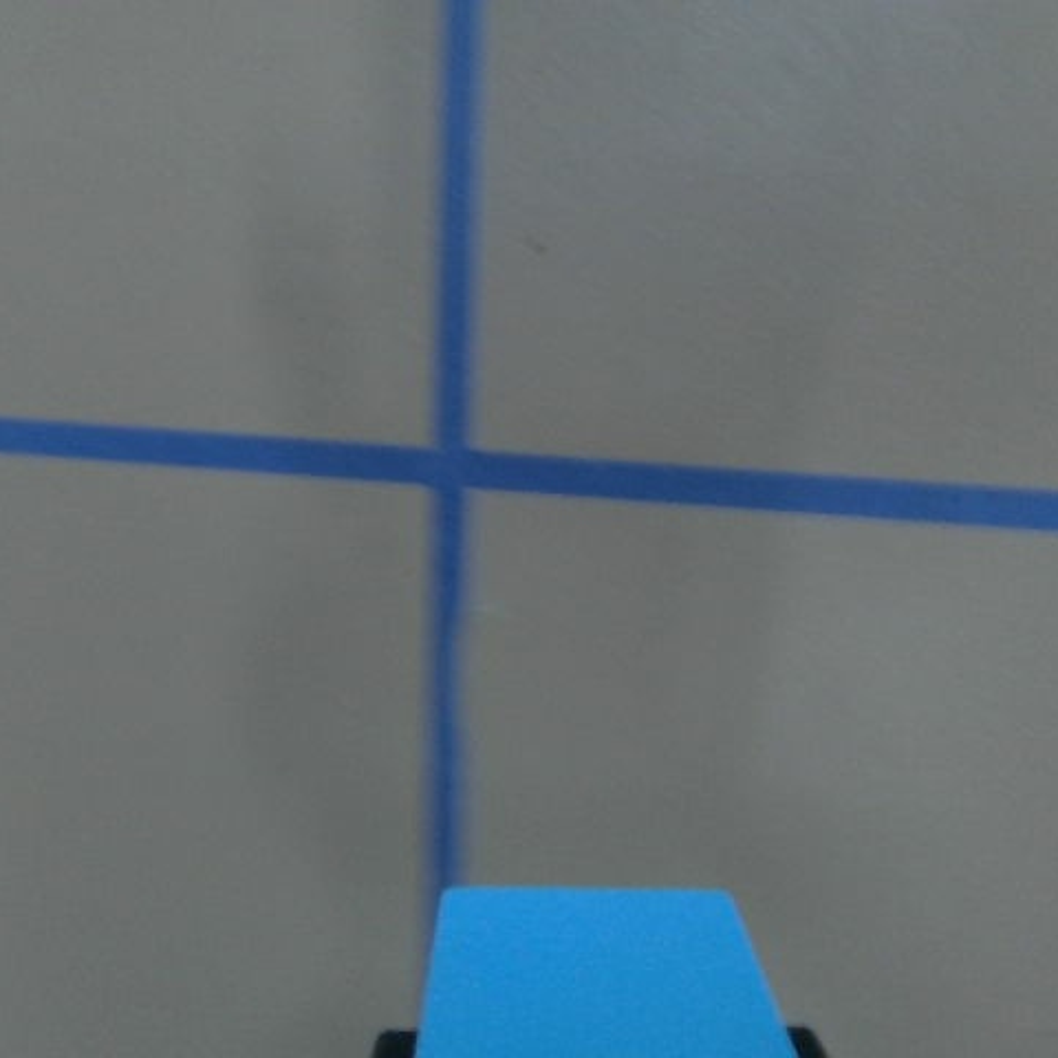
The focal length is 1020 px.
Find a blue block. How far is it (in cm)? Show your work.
Pixel: (541, 970)
Edge pixels: (430, 973), (761, 973)
Size in pixels = 761 − 430 = 331 px
True size ≈ 4.7 cm
Distance = focal length × true size / size in pixels = 1020 × 4.7 / 331 = 14.5 cm
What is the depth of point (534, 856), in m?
0.279
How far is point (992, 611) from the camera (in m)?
0.253
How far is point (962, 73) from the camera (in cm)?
23.7
